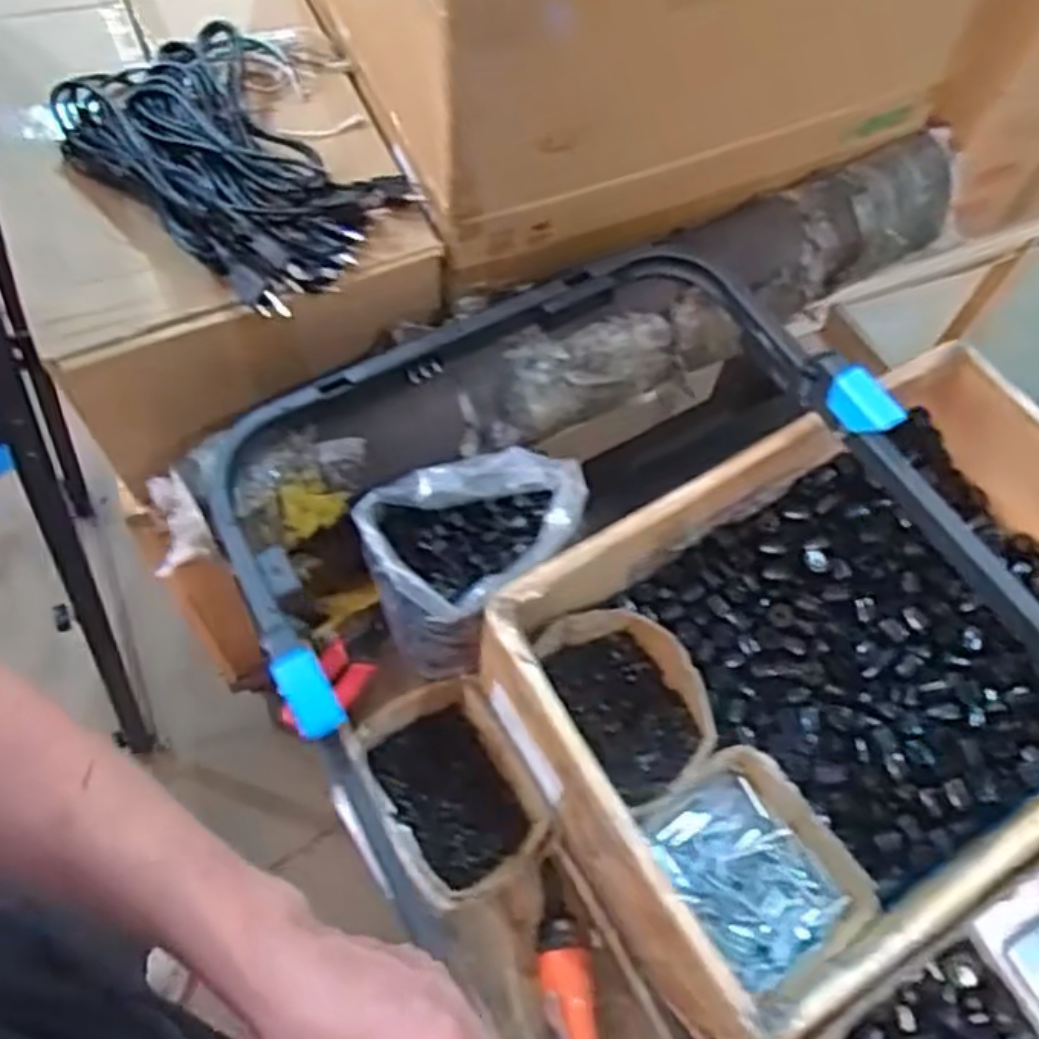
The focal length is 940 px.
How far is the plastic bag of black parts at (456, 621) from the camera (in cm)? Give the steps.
Endpoints: (365, 561), (588, 488)
True size ≈ 20.8 cm
Size in pixels = √((588 − 365)² + (561 − 488)²) = 235 px
Distance = focal length × true size ÷ size in pixels = 940 × 20.8 ÷ 235 = 83.2 cm
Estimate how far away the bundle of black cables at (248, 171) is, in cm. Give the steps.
Endpoints: (65, 80), (328, 289)
True size ≈ 30.4 cm
Size in pixels = √((328 − 65)² + (289 − 80)²) = 336 px
Distance = focal length × true size ÷ size in pixels = 940 × 30.4 ÷ 336 = 85.0 cm
